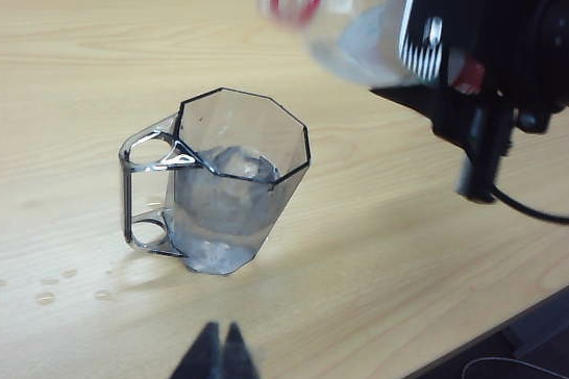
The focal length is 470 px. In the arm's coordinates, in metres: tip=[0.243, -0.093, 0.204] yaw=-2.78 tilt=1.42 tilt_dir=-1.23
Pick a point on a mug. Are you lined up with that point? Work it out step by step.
Mug: at (237, 160)
Where the gripper would land if lowered straight down: below the image
Error right in the image ~ 0.008 m
Error up in the image ~ 0.203 m
Image right, in the arm's axes = (cos(yaw), sin(yaw)) = (cos(-2.78), sin(-2.78)) = (-0.935, -0.354)
Image up, in the arm's axes = (-sin(yaw), cos(yaw)) = (0.354, -0.935)
Move = error right * image right + error up * image up = 0.008 * (-0.935, -0.354) + 0.203 * (0.354, -0.935) = (0.064, -0.193) m
Goal = tip + move = (0.243, -0.093) + (0.064, -0.193) = (0.307, -0.286) m
Length of the move = sqrt(0.064**2 + (-0.193)**2) = 0.203 m
Lined up (within 0.02 m)? 0.203 >= 0.02, so no
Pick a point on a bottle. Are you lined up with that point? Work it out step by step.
Bottle: at (335, 7)
Where the gripper would land if lowered straight down: below the image
Error right in the image ~ 0.043 m
Error up in the image ~ 0.206 m
Image right, in the arm's axes = (cos(yaw), sin(yaw)) = (cos(-2.78), sin(-2.78)) = (-0.935, -0.354)
Image up, in the arm's axes = (-sin(yaw), cos(yaw)) = (0.354, -0.935)
Move = error right * image right + error up * image up = 0.043 * (-0.935, -0.354) + 0.206 * (0.354, -0.935) = (0.033, -0.208) m
Goal = tip + move = (0.243, -0.093) + (0.033, -0.208) = (0.276, -0.301) m
Length of the move = sqrt(0.033**2 + (-0.208)**2) = 0.211 m
Lined up (within 0.02 m)? 0.211 >= 0.02, so no
